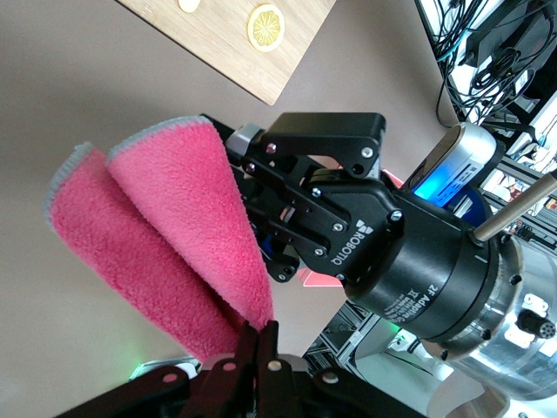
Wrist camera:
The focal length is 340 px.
[request] I want the one farther from the camera, the point at (224, 33) or the cloth seen at (175, 226).
(1) the point at (224, 33) (2) the cloth seen at (175, 226)
[reply] (1)
[request] camera to the point at (526, 279) distance pls
(1) 0.832 m (2) 0.307 m (3) 0.186 m (4) 0.505 m
[reply] (3)
[request] The point at (83, 104) vs the point at (457, 198): is the first one farther from the camera?
(1) No (2) Yes
[reply] (2)
[request] How much distance separates the camera from the point at (143, 241)?
(1) 0.072 m (2) 0.051 m (3) 0.147 m (4) 0.103 m
[reply] (3)
[request] Compute the depth of the point at (365, 108) in camera coordinates.
(1) 0.751 m (2) 1.410 m
[reply] (1)
[request] What's the distance between the point at (365, 108) and the cloth seen at (175, 226)?
(1) 0.697 m (2) 1.253 m
[reply] (1)
